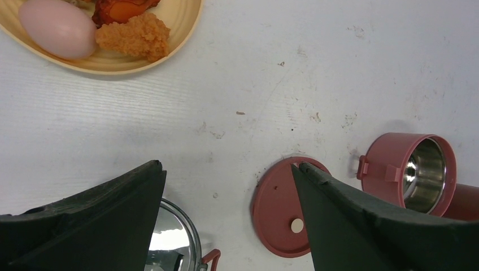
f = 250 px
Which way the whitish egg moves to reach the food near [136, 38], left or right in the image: right.
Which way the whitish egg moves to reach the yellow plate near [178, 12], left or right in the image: right.
